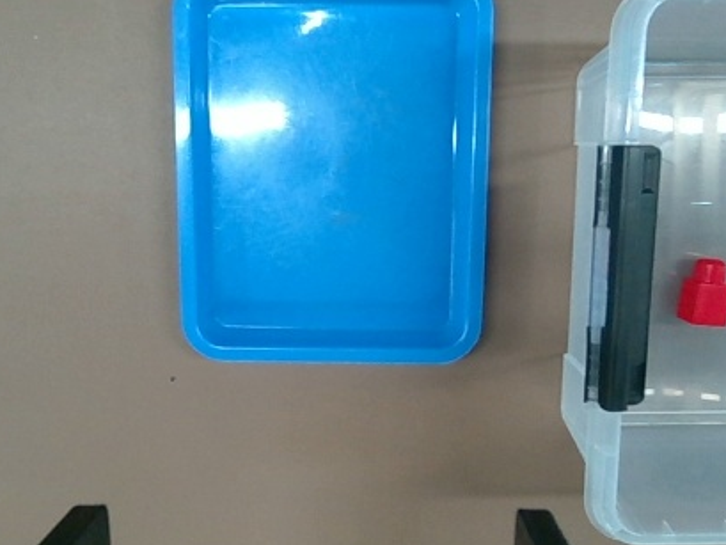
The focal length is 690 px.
Tell me how far into the scene the surface at [164, 497] sits, measured from the camera.
A: 187.7 cm
B: 38.9 cm
C: 111.1 cm
D: 65.8 cm
Answer:
D
Could you tell me how far apart the surface at [144, 54] and the surface at [194, 70] really are?
A: 5.3 cm
B: 9.8 cm
C: 2.9 cm
Answer:
A
How far into the scene is the surface at [13, 7], counting from the camera?
A: 37.5 cm
B: 59.0 cm
C: 15.1 cm
D: 23.8 cm
Answer:
B
Give me the range from the camera to the surface at [54, 66].
A: 59.7 cm
B: 14.5 cm
C: 29.4 cm
Answer:
A
At what distance from the camera does the surface at [148, 492] appear?
A: 92.7 cm
B: 65.7 cm
Answer:
B
